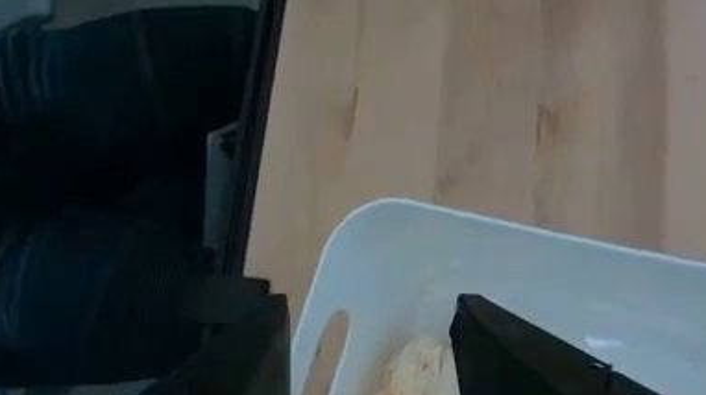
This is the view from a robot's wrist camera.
(1) Left or right of the gripper: the white tray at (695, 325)?
Solution: right
(2) What's the vertical misalignment between the gripper heading and the white tray, seen in the wrist cam?
Solution: 0.056m down
(3) In the approach direction, what's the distance between the fingertips and the white tray?
Solution: 0.090m
